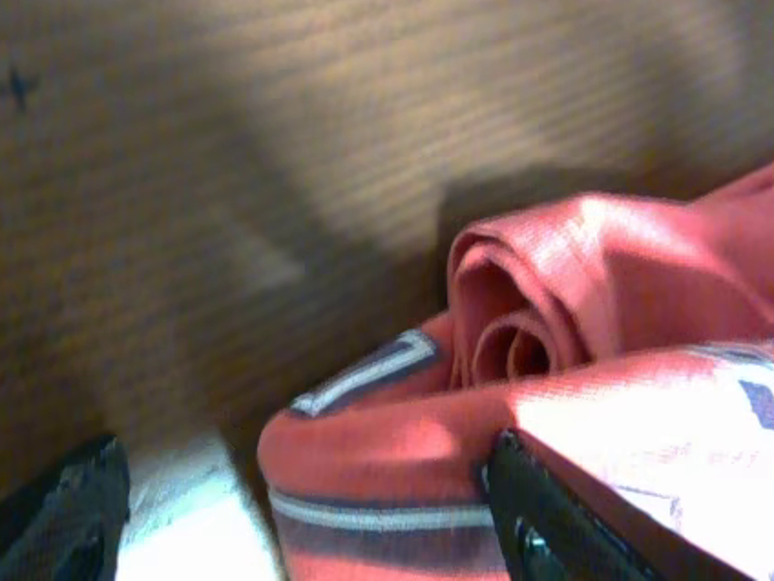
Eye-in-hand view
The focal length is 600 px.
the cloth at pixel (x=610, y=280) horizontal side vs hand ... right
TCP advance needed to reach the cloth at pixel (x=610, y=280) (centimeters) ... 2.6
